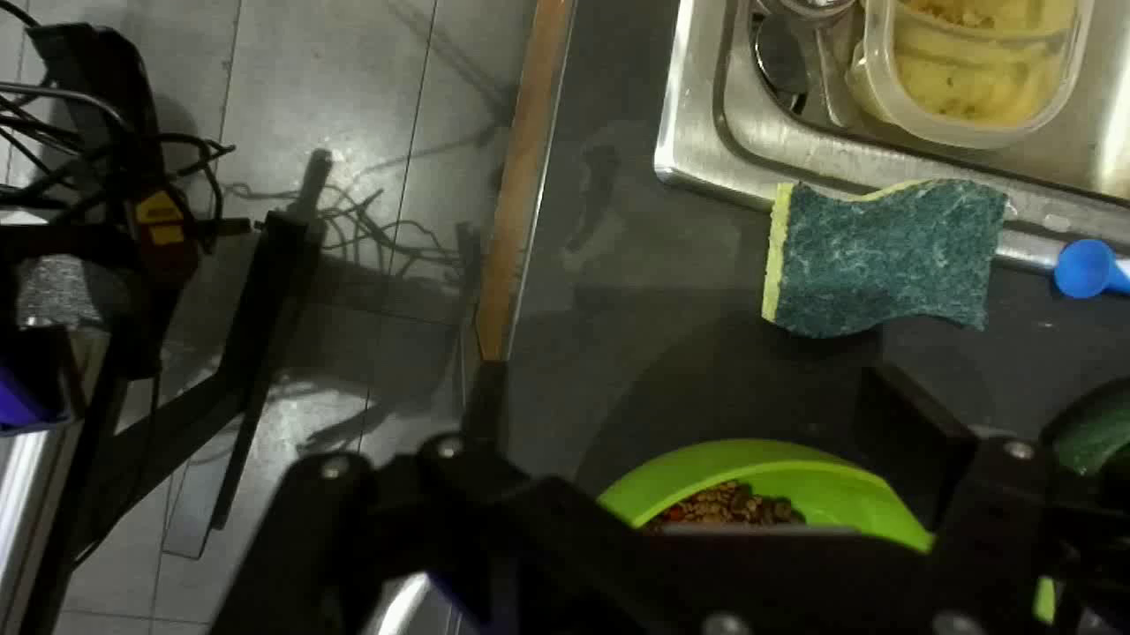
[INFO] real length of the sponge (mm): 111
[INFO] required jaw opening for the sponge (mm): 62
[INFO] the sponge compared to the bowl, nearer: bowl
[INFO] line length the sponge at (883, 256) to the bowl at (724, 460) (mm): 133
